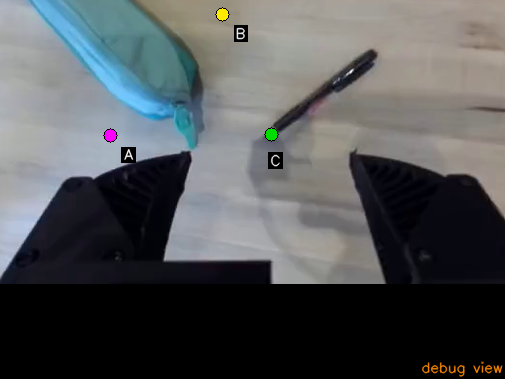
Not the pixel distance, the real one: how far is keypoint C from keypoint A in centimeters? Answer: 18.5
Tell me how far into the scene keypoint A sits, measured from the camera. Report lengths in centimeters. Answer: 41.2
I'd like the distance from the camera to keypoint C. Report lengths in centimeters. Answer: 38.0
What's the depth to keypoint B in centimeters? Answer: 38.2
